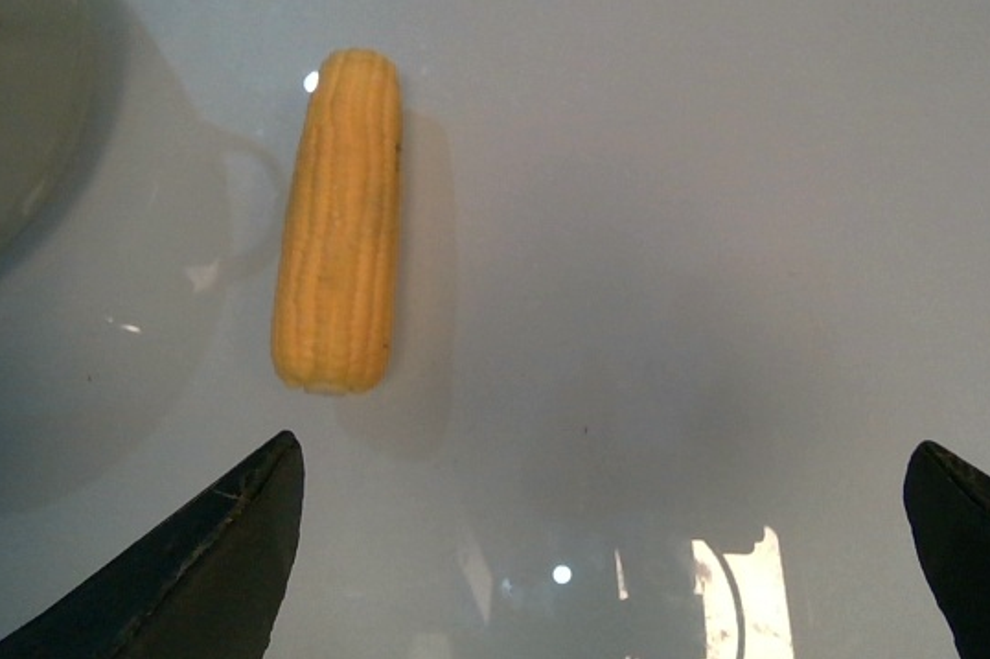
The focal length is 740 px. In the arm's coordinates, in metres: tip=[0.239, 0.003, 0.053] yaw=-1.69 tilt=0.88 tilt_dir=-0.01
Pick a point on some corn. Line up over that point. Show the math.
Corn: at (339, 221)
Spot straight below the gripper: (622, 532)
Error right in the picture ≈ -0.114 m
Error up in the picture ≈ 0.119 m
Picture right, in the arm's axes = (cos(yaw), sin(yaw)) = (cos(-1.69), sin(-1.69)) = (-0.119, -0.993)
Picture up, in the arm's axes = (-sin(yaw), cos(yaw)) = (0.993, -0.119)
Move = error right × picture right + error up × picture up = -0.114 × (-0.119, -0.993) + 0.119 × (0.993, -0.119) = (0.132, 0.099) m
Goal = tip + move = (0.239, 0.003) + (0.132, 0.099) = (0.371, 0.102) m
Length of the move = √(0.132² + 0.099²) = 0.165 m
Lined up before moving (within 0.02 m)? 0.165 ≥ 0.02, so no
